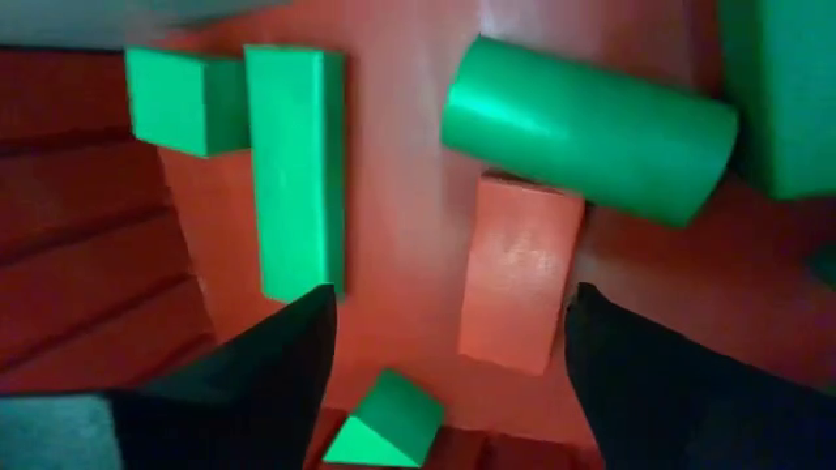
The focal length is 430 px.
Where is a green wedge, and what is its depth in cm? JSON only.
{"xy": [385, 418], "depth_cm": 15.8}
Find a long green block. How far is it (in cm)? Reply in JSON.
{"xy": [294, 170], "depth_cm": 14.3}
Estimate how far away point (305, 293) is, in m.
0.158
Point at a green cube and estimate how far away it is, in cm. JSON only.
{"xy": [183, 97], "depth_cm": 14.0}
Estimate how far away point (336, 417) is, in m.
0.186
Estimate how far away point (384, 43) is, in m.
0.130
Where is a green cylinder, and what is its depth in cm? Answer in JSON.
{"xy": [589, 124], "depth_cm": 9.5}
